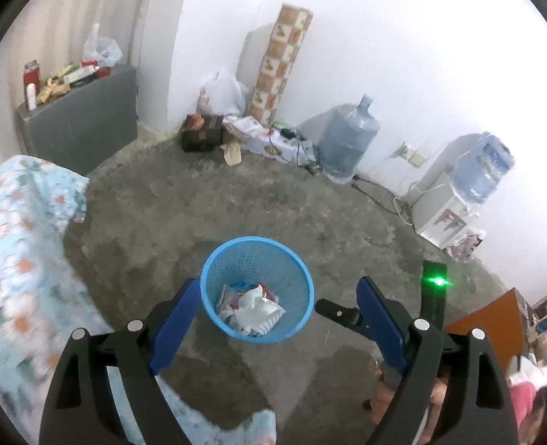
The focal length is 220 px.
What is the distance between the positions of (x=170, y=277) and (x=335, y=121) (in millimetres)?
1010

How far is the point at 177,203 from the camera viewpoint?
78.9 centimetres

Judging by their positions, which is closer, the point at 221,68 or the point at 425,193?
the point at 221,68

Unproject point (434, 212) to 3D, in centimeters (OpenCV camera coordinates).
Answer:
(90.3, -5.5, 101.4)

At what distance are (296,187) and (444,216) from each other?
0.857 m

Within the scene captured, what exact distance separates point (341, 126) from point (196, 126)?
70.1 centimetres

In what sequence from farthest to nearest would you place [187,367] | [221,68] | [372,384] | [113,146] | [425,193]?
1. [425,193]
2. [221,68]
3. [113,146]
4. [372,384]
5. [187,367]

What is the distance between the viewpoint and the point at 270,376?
20.36 inches

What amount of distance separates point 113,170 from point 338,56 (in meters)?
1.239

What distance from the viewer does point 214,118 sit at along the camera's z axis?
1.004 meters

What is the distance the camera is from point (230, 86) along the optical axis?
3.453 ft

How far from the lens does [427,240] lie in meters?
1.124

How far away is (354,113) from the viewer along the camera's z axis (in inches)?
37.59

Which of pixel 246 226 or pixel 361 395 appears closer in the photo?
pixel 361 395

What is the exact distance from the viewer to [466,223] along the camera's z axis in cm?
93.2

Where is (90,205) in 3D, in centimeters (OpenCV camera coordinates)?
(-71.8, -6.6, 65.2)

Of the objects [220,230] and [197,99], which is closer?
[220,230]

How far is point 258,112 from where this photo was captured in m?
1.128

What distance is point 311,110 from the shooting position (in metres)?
1.173

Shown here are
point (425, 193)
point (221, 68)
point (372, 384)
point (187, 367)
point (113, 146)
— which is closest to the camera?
point (187, 367)

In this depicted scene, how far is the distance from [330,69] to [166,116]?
89.2 centimetres

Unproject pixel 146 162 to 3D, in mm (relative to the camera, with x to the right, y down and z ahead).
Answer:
(-576, -270, 869)

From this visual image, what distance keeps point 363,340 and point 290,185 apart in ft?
2.406
